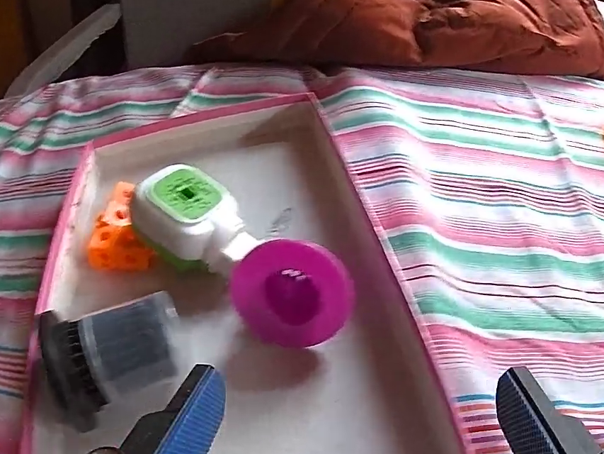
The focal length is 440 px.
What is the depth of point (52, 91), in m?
0.420
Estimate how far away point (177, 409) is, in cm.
9.0
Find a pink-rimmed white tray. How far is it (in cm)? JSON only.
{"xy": [336, 437], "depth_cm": 17.9}
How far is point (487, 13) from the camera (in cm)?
41.1
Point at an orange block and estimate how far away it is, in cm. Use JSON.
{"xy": [112, 247], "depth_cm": 22.4}
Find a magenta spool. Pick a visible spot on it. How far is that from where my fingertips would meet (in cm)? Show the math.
Where the fingertips would meet: at (357, 365), depth: about 13.1 cm
Magenta spool: at (293, 293), depth: about 20.1 cm
Forward = object depth - fingertip depth = 20.1 - 13.1 = 7.0 cm
Right of the fingertips: about -3.0 cm
Down from the fingertips: about -1.6 cm
Total distance = sqrt(forward^2 + right^2 + down^2) = sqrt(7.0^2 + (-3.0)^2 + (-1.6)^2) = 7.8 cm
